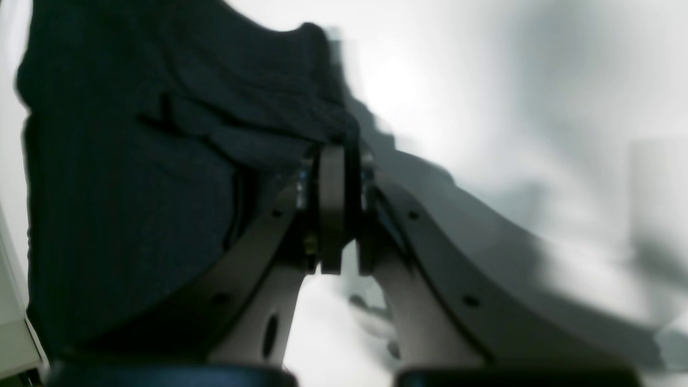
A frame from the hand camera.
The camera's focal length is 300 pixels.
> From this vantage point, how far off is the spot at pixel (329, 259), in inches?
That's 3.9 in.
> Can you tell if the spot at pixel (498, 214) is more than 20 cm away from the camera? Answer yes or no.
No
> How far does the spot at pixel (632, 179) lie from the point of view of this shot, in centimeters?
Roughly 8.3 cm.
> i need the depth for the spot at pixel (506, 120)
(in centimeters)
9.7 cm, roughly.
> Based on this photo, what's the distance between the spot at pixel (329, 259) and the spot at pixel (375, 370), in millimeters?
approx 81 mm
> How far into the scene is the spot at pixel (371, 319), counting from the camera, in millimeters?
It's 141 mm away.
